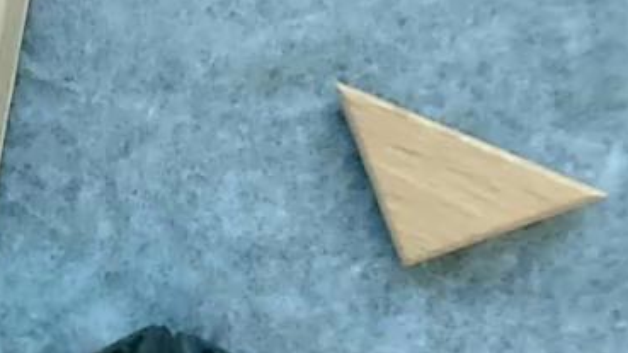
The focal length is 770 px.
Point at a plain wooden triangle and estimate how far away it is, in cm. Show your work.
Pixel: (455, 178)
Opposite edges: (421, 261), (473, 136)
Apparent size = √((473 − 421)² + (261 − 136)²) = 135 px
Actual size ≈ 2.2 cm
Distance = focal length × actual size / apparent size = 770 × 2.2 / 135 = 12.5 cm
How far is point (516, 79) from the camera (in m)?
0.136
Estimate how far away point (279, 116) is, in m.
0.142
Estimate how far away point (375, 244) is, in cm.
13.6
